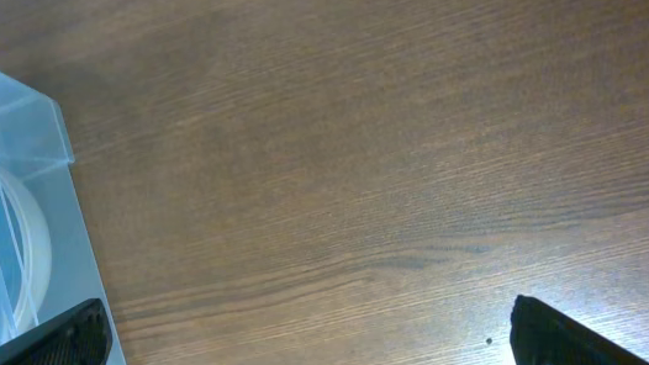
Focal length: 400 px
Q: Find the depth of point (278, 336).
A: 0.346 m.
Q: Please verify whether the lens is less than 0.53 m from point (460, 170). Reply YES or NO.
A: YES.
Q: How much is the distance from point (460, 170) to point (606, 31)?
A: 0.166 m.
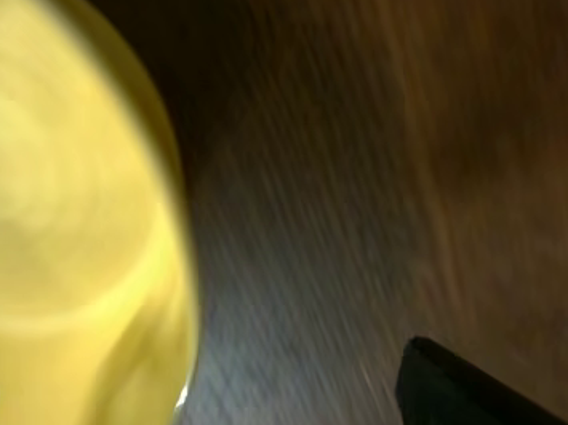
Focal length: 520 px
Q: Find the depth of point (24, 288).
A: 0.127 m.
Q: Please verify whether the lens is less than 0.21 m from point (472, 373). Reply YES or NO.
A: YES.
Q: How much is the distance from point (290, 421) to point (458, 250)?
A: 0.067 m.
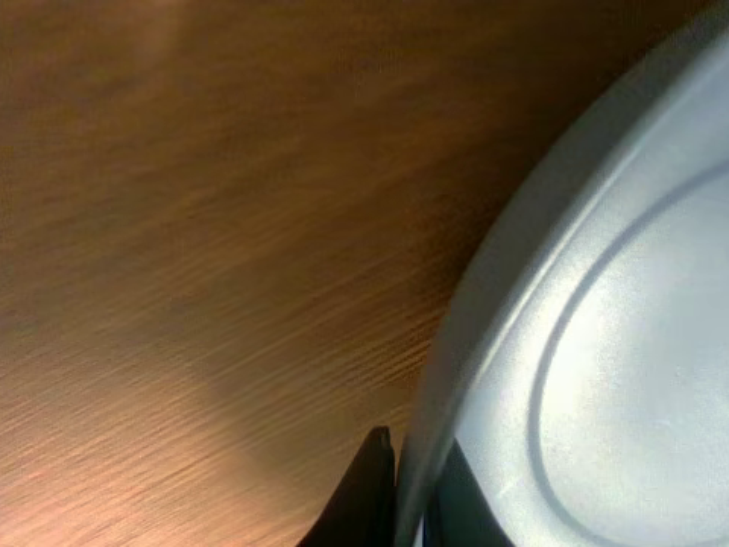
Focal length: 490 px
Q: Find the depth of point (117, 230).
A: 0.096 m.
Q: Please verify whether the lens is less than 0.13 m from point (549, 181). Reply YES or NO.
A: YES.
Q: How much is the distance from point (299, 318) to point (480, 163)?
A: 0.049 m.
